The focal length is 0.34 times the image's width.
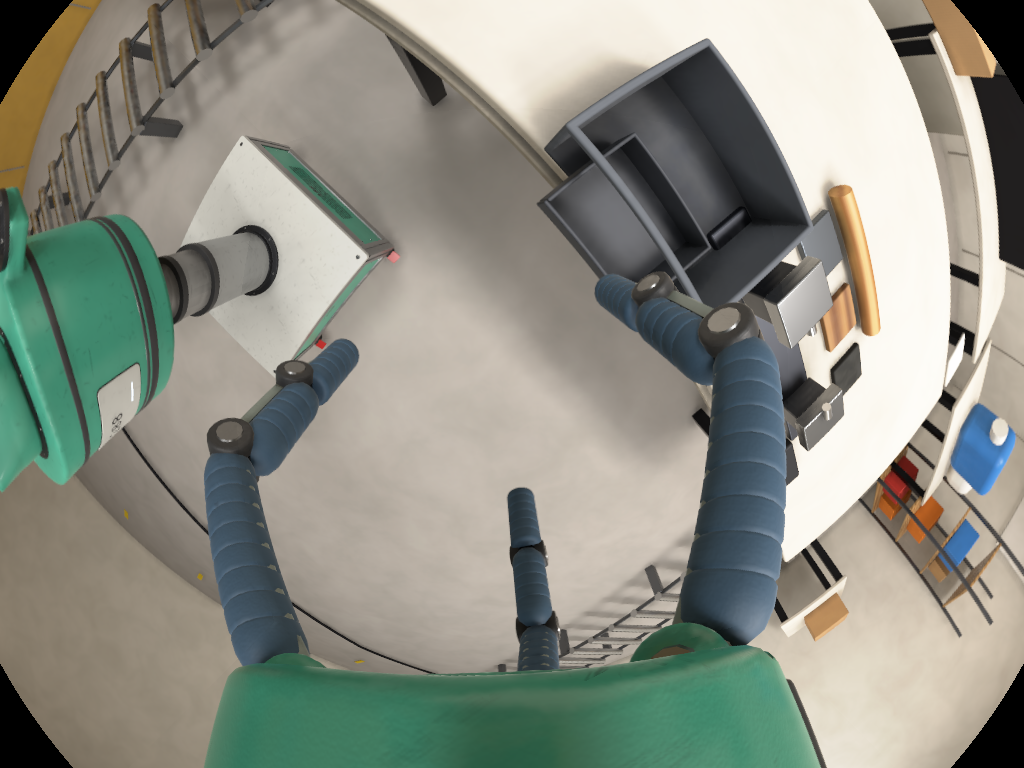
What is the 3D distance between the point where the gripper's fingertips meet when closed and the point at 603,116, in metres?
0.32

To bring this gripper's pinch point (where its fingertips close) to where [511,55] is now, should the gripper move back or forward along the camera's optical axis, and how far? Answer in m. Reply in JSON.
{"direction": "forward", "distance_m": 0.086}

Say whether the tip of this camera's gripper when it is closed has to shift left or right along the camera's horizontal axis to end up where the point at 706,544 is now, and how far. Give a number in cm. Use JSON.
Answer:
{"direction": "right", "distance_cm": 3.9}

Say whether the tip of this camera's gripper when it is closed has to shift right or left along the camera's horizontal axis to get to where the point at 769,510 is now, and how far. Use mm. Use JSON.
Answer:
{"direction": "right", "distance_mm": 49}

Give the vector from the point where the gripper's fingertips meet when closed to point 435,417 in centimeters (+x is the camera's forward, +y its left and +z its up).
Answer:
(118.8, 29.0, -12.9)

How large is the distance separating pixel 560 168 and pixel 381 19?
1.007 ft

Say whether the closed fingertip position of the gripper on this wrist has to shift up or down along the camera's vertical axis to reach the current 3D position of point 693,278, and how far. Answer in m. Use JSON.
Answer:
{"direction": "up", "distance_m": 0.123}

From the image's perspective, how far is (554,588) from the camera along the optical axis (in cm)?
202.0

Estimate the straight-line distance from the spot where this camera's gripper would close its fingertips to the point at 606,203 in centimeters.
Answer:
26.6

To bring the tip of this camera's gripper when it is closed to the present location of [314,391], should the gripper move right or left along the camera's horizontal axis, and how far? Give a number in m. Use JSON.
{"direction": "left", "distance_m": 0.060}

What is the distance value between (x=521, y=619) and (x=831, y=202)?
63.0 centimetres

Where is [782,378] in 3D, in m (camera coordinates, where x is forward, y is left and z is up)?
(0.437, -0.424, 0.009)

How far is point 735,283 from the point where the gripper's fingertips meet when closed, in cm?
28.1

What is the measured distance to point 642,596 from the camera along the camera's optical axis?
222.5 centimetres

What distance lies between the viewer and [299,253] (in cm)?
73.7

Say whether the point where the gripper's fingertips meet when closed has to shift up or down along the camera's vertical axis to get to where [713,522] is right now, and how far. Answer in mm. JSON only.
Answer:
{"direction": "down", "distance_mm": 18}

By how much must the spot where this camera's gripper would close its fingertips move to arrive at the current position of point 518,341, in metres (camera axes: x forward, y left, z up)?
(1.067, -0.033, 0.153)

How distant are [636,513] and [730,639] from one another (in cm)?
192.0

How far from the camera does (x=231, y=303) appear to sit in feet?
2.52

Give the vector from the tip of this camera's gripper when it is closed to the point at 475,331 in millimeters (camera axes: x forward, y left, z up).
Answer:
(1039, 116, 185)
